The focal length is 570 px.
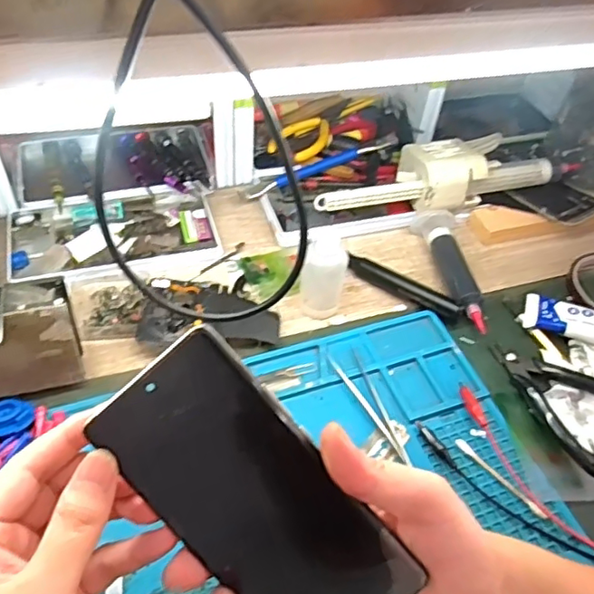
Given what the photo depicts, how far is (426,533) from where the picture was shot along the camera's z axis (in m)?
0.27

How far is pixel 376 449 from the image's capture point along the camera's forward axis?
397 mm

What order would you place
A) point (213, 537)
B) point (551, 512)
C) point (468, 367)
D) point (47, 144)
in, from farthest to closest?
point (47, 144) → point (468, 367) → point (551, 512) → point (213, 537)

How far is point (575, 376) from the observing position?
0.44m

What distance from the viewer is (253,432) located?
0.879ft

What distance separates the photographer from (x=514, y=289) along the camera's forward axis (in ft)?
1.69

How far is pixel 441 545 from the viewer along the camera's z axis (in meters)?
0.27

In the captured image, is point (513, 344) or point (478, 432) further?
point (513, 344)

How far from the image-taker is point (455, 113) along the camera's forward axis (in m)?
0.71

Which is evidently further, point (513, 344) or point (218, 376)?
point (513, 344)

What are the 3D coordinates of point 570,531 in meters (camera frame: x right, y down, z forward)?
(0.174, 0.149, 0.365)

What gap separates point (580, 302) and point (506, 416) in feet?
0.48

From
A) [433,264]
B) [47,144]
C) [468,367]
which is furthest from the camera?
[47,144]

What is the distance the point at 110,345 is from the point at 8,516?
0.20 meters

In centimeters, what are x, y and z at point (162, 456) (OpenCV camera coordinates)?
(-6.1, 7.2, 25.9)

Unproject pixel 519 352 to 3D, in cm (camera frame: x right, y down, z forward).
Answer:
(17.9, 4.5, 46.1)

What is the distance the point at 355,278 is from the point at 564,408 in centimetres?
19.8

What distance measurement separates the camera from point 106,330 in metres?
0.44

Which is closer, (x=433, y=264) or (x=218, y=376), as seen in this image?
(x=218, y=376)

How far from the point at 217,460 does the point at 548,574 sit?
0.17m

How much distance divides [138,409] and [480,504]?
0.798ft

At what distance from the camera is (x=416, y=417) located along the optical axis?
412 mm

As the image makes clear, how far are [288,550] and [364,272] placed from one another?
280mm
